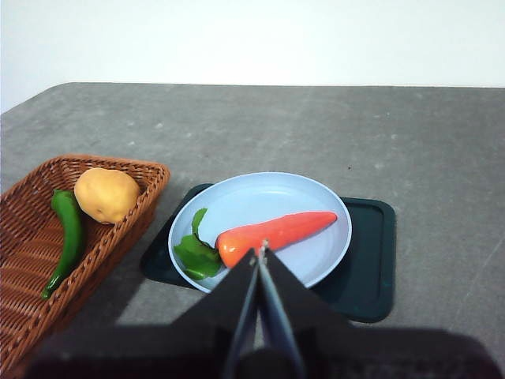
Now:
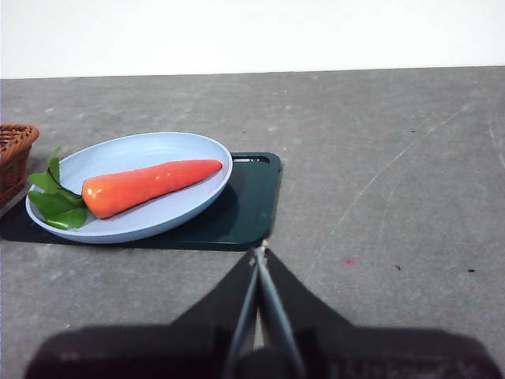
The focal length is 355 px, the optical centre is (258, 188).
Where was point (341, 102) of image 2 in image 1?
[452, 133]
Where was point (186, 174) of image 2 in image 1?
[305, 229]
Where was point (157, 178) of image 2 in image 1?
[281, 232]
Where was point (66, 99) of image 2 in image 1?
[172, 113]
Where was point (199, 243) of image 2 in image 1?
hidden
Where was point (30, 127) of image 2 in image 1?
[162, 168]
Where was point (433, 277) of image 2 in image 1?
out of view
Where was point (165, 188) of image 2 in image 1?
[286, 242]
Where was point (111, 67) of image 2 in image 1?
[209, 76]
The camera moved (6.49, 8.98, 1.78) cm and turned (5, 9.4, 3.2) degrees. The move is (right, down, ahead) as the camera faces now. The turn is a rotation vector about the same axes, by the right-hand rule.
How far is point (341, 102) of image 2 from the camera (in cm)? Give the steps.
In image 1: (452, 133)
Lens distortion: small
With the camera's turn undone = (452, 133) rotated by (-5, -9.4, -3.2) degrees = (378, 159)
Disparity in y = 159 - 102 = 57 px
Pixels from centre = 159 - 188 = -29 px
Depth = (focal length * move down - pixels from centre * move ahead) / disparity = (355 * 8.98 - (-29) * 1.78) / 57 = (3187.9 - (-51.62)) / 57 = 3239.52 / 57 = 56.8 cm
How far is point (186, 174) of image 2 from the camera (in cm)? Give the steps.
In image 1: (305, 229)
Lens distortion: small
With the camera's turn undone = (305, 229) rotated by (-5, -9.4, -3.2) degrees = (250, 259)
Disparity in y = 259 - 174 = 85 px
Pixels from centre = 259 - 188 = 71 px
Depth = (focal length * move down - pixels from centre * move ahead) / disparity = (355 * 8.98 - 71 * 1.78) / 85 = (3187.9 - 126.38) / 85 = 3061.52 / 85 = 36.0 cm
